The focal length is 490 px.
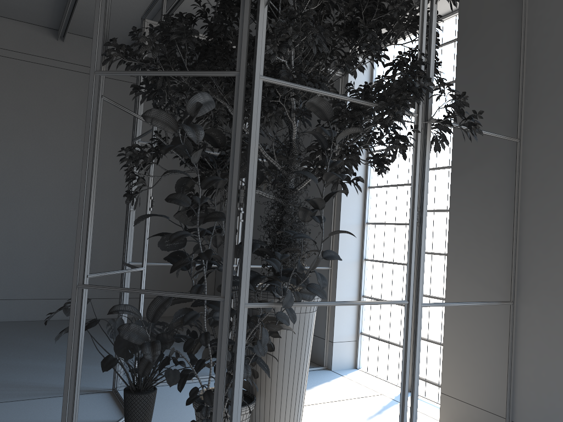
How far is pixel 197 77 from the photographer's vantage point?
10.0 feet

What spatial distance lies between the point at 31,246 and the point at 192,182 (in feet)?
15.8

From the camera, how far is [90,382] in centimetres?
455

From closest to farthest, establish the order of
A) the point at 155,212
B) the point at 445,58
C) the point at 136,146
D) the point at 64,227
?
1. the point at 136,146
2. the point at 445,58
3. the point at 64,227
4. the point at 155,212

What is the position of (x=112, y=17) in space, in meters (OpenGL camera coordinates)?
(-2.34, 2.67, -6.74)

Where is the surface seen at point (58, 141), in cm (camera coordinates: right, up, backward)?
(-333, 104, -729)

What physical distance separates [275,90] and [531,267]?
208cm

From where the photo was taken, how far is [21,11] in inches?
264

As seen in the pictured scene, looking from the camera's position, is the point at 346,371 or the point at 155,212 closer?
the point at 346,371

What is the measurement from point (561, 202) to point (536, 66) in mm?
972

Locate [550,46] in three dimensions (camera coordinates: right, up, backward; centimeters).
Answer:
(182, 111, -330)

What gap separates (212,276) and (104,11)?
6356 mm

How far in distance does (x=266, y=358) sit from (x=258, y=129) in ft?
5.52

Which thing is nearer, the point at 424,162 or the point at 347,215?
the point at 424,162

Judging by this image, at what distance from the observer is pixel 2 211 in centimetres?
692

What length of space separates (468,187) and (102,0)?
9.33ft

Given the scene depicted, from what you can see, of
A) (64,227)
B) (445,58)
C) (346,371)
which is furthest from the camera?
(64,227)

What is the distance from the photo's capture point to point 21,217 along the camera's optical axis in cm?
704

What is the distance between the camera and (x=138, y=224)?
25.8ft

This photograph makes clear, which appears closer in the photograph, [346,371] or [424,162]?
[424,162]

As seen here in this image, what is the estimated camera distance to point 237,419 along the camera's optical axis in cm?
231

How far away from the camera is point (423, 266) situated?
9.60ft

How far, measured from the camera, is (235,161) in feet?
7.71
